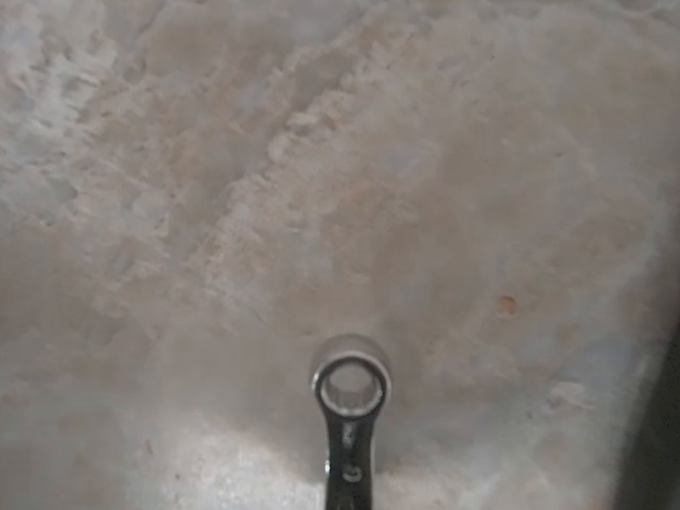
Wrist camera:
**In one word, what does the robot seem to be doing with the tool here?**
Grasping

**From this vantage point, how far off is the point at [296, 149]? Give it in cm. Format: JSON**
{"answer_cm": 9.5}

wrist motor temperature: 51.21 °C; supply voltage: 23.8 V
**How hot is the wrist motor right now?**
51.21 °C

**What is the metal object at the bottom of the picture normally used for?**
It is used for tightening or loosening nuts and bolts.

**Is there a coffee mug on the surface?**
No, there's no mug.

